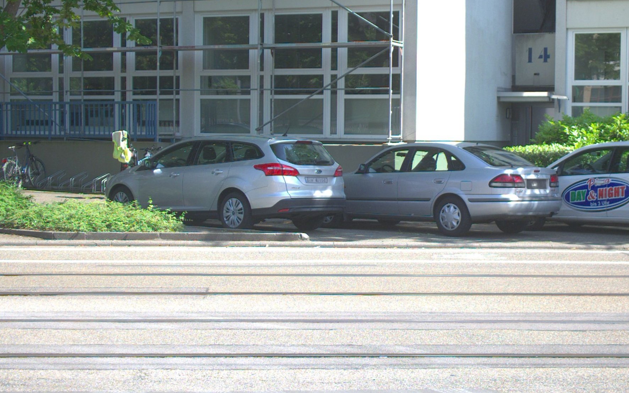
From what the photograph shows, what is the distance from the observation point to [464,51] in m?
28.5

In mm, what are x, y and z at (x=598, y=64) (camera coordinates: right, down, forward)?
(8022, -3713, 34223)

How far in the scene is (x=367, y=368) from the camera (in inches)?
312

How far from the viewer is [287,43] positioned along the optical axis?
1271 inches

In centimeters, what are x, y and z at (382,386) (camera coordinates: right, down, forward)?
(41, 115, 741)

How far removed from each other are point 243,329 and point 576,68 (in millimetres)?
24096

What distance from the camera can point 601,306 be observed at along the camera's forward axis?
35.1ft

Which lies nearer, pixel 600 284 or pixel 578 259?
pixel 600 284

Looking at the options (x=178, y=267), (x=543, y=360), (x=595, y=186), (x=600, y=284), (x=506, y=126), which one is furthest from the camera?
(x=506, y=126)

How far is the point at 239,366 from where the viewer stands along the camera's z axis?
25.9 ft

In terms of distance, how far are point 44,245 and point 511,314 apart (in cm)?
819

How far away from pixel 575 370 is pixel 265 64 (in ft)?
67.3

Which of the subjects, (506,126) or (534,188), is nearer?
(534,188)

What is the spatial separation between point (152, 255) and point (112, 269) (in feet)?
6.30

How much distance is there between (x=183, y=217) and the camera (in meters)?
17.4

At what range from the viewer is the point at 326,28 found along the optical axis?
3273 cm

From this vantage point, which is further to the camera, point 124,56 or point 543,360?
point 124,56

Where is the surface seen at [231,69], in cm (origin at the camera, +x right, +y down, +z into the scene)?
(-191, -292, 2814)

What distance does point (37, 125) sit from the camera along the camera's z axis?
31.0 metres

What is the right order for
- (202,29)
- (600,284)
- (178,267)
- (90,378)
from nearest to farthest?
(90,378), (600,284), (178,267), (202,29)

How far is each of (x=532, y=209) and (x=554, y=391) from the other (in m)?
10.5

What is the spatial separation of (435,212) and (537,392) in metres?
11.2

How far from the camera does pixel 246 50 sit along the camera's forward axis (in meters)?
27.9
